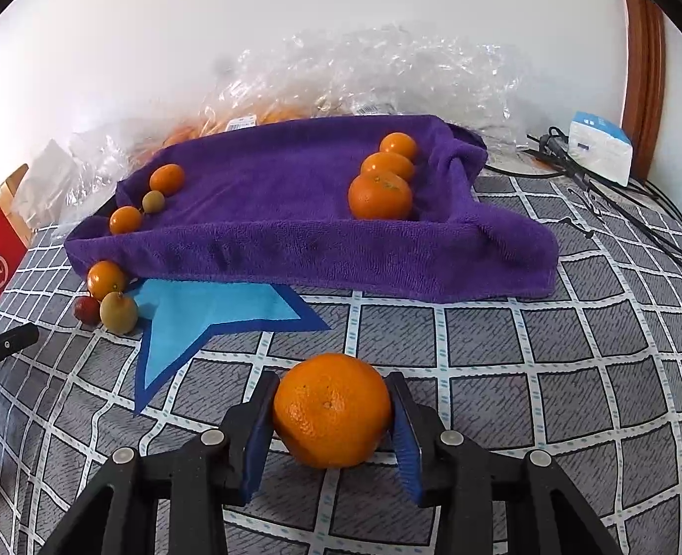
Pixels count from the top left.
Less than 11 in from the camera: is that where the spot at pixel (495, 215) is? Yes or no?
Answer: Yes
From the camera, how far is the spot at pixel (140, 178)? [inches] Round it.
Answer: It's 11 in away.
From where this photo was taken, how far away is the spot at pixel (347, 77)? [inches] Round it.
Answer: I'd say 14 in.
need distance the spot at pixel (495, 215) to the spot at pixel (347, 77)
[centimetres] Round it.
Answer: Just about 32 cm.
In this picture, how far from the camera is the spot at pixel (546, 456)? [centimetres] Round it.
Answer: 6 cm.
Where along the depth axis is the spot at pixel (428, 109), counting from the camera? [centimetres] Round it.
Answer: Somewhere near 32 cm.
